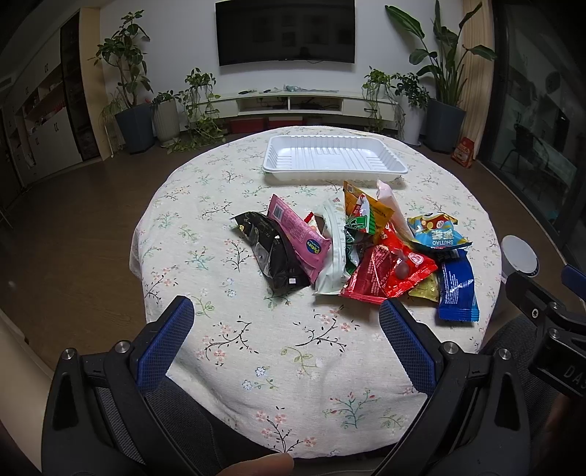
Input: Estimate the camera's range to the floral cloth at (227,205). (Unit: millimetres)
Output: Around 362 millimetres.
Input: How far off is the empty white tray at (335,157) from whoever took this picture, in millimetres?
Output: Around 494 millimetres.
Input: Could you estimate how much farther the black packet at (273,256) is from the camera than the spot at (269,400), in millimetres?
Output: Around 79 millimetres.
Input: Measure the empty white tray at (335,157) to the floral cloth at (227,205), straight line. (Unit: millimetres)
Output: Around 282 millimetres.
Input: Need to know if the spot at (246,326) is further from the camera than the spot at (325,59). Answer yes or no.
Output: No.
